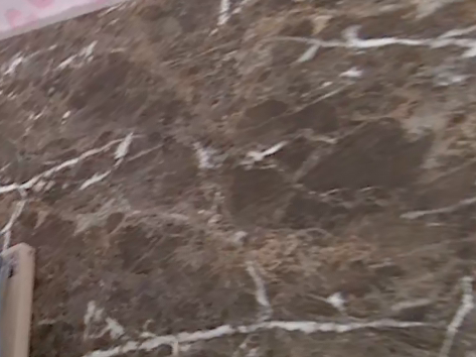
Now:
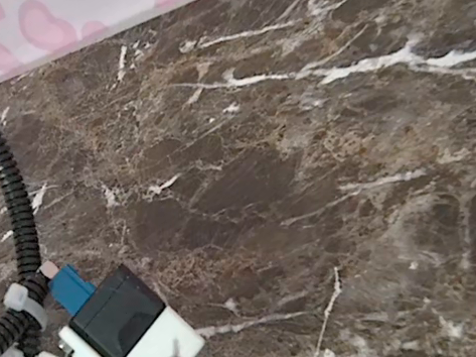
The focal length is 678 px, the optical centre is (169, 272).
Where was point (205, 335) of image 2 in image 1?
[301, 329]
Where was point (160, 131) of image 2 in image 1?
[265, 89]
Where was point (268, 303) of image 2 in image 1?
[380, 305]
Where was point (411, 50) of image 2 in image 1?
out of view
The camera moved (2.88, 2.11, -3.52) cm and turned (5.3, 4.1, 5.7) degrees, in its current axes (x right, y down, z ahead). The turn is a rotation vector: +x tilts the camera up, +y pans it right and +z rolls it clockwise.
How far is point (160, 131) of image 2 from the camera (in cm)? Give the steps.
Same point in image 1: (265, 89)
Lens distortion: small, but non-square pixels can throw off triangulation
Depth ≈ 50.2 cm
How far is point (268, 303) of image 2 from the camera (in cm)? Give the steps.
Same point in image 1: (380, 305)
Lens distortion: small
Without the rotation = (380, 305) rotated by (-5.3, -4.1, -5.7) degrees = (335, 348)
Disparity in x = 335 - 268 = 67 px
Pixels from centre = 335 - 169 = 166 px
Depth = (focal length * move right - pixels from centre * move ahead) / disparity = (678 * 2.88 - 166 * (-3.52)) / 67 = (1952.64 - (-584.32)) / 67 = 2536.96 / 67 = 37.9 cm
